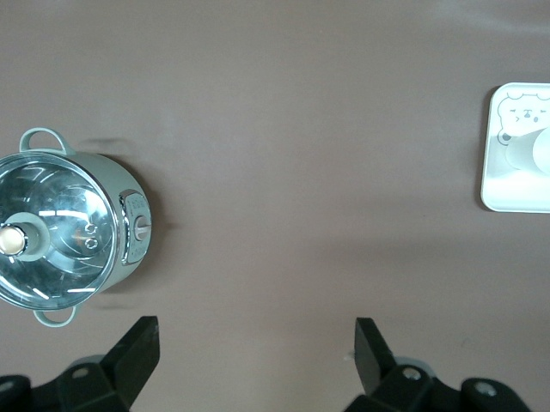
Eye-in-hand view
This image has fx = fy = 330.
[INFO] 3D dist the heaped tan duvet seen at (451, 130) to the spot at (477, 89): not in this picture
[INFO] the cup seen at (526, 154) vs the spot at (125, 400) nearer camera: the spot at (125, 400)
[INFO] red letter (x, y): no red letter in view
